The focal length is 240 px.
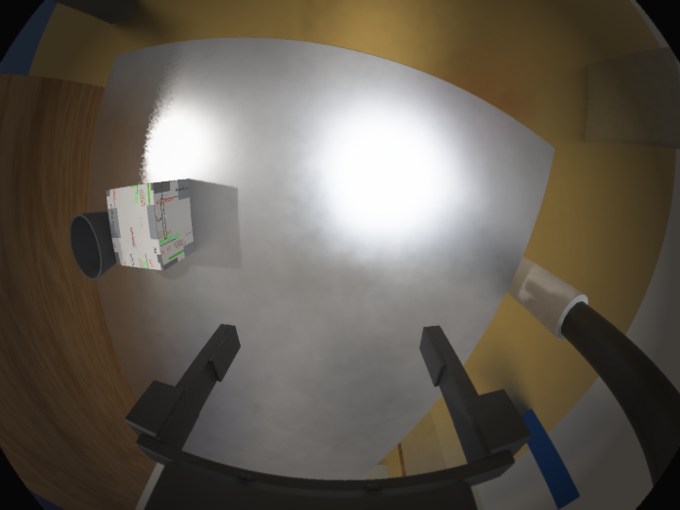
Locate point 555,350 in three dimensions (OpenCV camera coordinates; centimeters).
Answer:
(198.5, 88.2, 148.0)

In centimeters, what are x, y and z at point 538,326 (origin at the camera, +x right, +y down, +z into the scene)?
(153.2, 54.9, 137.3)

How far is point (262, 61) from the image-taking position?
7.35 inches

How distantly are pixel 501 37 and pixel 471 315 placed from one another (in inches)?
63.21

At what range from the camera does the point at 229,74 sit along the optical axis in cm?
19.0

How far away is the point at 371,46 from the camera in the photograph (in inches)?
33.91

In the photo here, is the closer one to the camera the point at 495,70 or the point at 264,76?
the point at 264,76

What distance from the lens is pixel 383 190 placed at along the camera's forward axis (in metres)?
0.231

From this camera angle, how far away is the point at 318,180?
230 mm

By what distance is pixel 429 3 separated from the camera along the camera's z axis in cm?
73.4

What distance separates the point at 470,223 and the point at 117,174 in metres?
0.457

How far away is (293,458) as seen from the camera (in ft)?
1.376

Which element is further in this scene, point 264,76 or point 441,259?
point 441,259

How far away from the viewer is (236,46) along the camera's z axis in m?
0.178

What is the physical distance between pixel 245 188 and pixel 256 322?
16.3 cm

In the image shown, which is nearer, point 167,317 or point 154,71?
point 154,71

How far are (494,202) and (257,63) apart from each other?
0.298 meters
